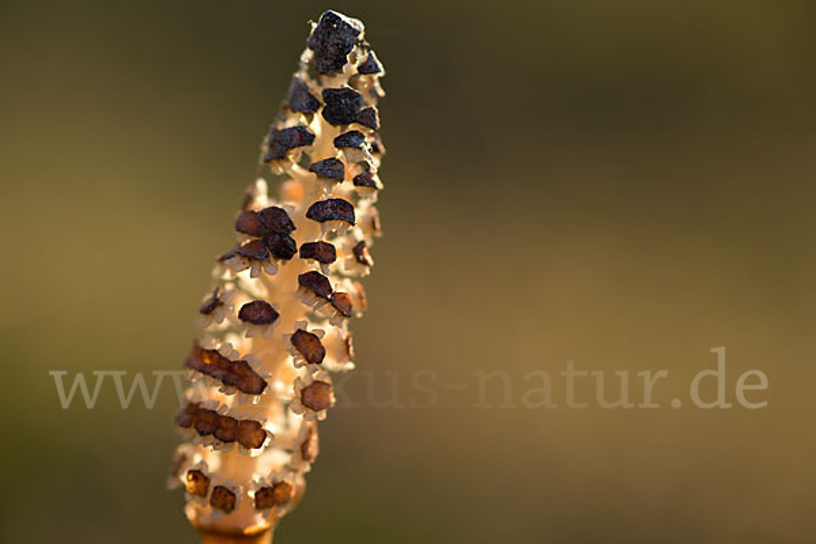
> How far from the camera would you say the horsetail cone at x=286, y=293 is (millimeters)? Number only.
65
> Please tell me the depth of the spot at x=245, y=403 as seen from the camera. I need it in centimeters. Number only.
6.5
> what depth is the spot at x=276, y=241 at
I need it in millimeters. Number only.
64
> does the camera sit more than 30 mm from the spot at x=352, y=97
Yes
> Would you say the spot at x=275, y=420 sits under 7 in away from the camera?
Yes
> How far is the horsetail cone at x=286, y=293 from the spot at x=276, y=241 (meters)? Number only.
0.003
